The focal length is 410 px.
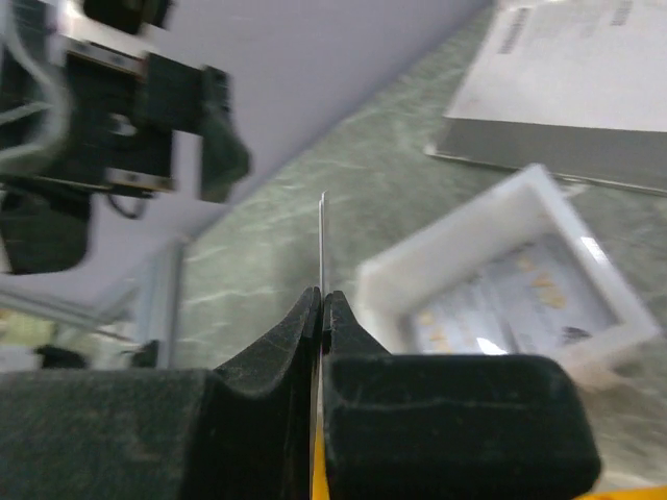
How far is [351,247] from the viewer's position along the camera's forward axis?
1.438ft

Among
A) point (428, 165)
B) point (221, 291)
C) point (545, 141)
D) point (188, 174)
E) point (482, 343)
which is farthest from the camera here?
point (188, 174)

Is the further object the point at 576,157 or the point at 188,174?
the point at 188,174

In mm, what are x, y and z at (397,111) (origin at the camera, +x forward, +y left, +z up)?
(490, -67, 162)

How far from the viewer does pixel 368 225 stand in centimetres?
43.8

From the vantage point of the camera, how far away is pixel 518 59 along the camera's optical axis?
0.390 meters

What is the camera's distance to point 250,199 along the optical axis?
24.31 inches

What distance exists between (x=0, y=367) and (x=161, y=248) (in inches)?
12.96

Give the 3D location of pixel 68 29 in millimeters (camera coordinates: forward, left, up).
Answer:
(235, 158, 126)

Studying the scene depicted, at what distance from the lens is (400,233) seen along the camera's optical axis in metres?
0.404

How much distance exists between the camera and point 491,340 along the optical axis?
0.291 metres

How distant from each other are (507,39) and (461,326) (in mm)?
299

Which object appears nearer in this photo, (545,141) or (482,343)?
(482,343)

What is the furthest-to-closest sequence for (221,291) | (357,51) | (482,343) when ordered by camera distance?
(221,291) > (357,51) > (482,343)

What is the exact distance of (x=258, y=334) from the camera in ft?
1.541

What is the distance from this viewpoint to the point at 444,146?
40.6cm

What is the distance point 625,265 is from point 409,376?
297mm

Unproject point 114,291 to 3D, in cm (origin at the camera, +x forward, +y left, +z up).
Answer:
(77.9, 43.5, -8.5)

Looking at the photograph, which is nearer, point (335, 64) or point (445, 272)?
point (445, 272)

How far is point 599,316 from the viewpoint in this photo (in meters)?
0.258

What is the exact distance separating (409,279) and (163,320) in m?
0.442

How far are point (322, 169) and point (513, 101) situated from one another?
24.6 centimetres

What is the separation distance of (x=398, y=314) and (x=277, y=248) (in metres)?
0.220
